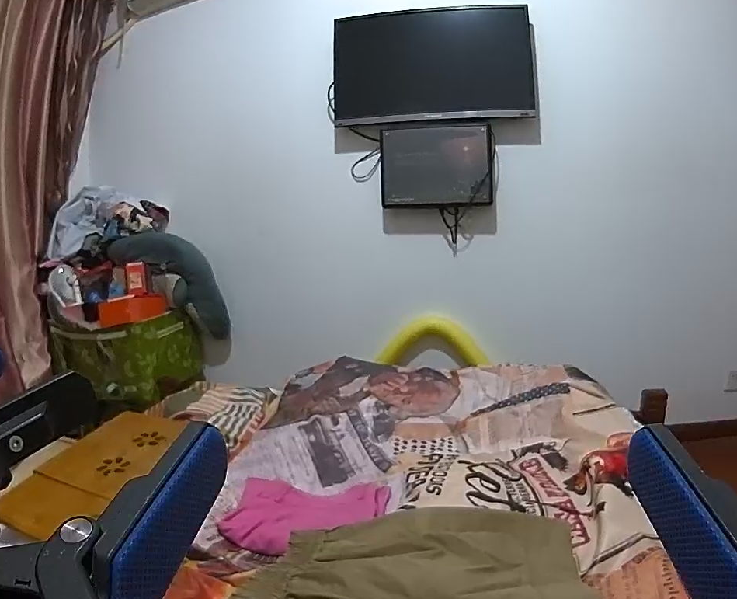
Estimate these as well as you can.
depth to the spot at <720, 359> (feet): 5.1
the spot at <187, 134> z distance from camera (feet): 6.3
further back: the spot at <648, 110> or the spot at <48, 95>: spot at <48, 95>
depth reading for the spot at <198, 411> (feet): 4.0
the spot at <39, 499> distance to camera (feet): 2.3
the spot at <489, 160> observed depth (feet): 5.2
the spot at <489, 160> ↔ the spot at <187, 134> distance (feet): 4.3
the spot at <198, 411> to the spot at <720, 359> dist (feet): 6.3
